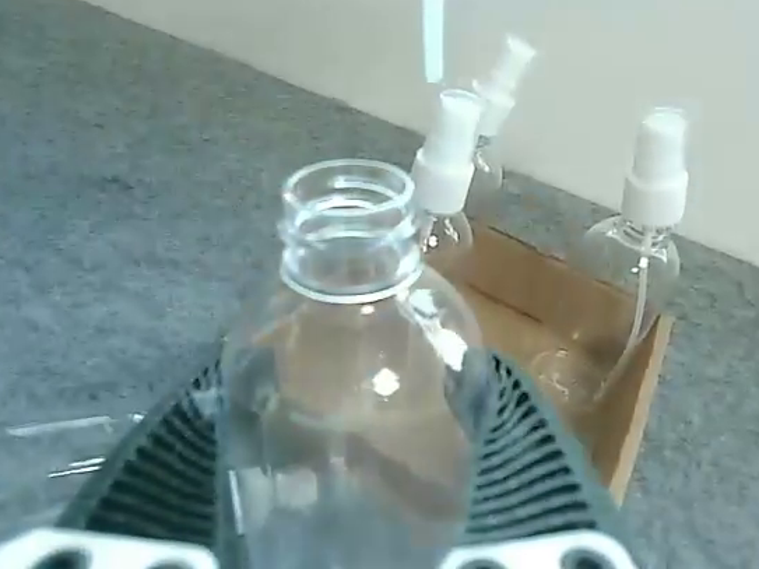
> If both were identical tools, which would look larger to this wrist camera, the bottle located at x=358, y=376 or the white spray cap located at x=653, y=202?
The bottle.
> Scanning upward from the bottom edge of the image, which of the bottle located at x=358, y=376 or the white spray cap located at x=653, y=202 do you hit last?
The white spray cap.
> Which way should the camera pan to bring the white spray cap located at x=653, y=202 to the centre of the view, right or left?
Right.
> If the arm swaps the places of the white spray cap located at x=653, y=202 and the bottle located at x=358, y=376, which way does the white spray cap located at x=653, y=202 travel in the image, right or left?
Left.
> Does the box located at x=513, y=285 come before or after the image centre in a left-to-right scan?
After.
